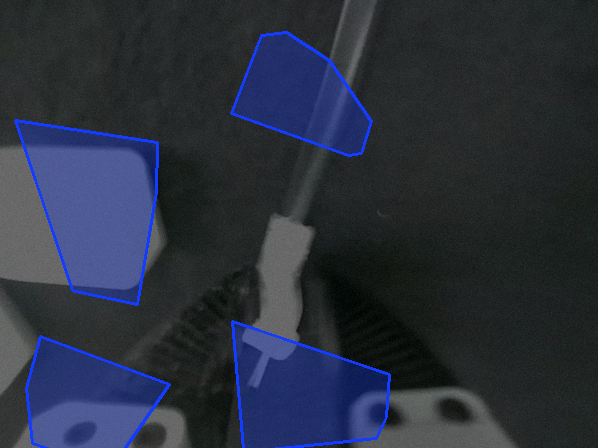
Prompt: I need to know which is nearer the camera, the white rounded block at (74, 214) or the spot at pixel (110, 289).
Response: white rounded block at (74, 214)

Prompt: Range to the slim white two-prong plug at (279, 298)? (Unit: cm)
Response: 12.1

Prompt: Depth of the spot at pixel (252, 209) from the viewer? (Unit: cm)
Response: 11.4

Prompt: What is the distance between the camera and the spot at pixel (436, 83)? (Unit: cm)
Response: 9.7

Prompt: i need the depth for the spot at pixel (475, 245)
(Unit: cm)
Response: 11.6

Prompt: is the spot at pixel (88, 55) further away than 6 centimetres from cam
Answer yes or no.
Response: yes

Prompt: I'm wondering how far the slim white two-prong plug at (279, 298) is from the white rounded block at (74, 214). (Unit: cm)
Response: 5.7

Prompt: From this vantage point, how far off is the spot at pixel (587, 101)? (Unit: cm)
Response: 9.8

